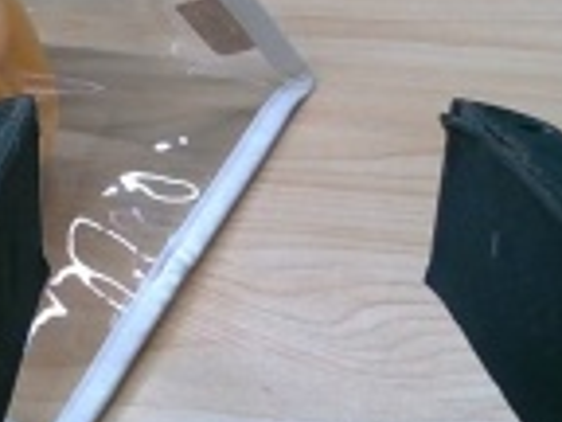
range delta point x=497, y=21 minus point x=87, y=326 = 63 mm
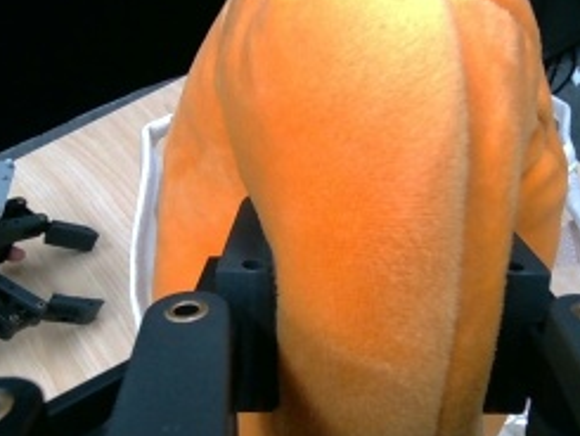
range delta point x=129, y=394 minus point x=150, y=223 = -152 mm
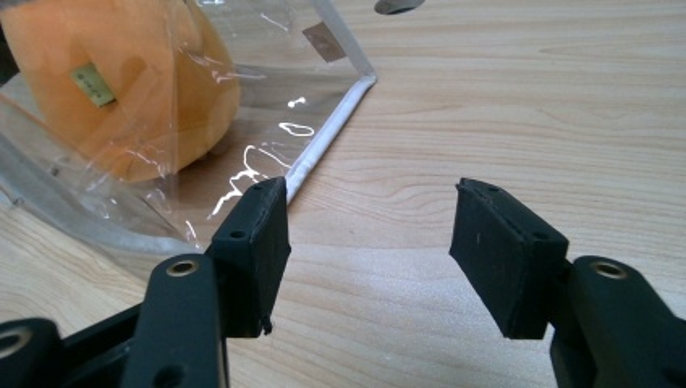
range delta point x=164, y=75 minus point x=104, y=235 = 48 mm
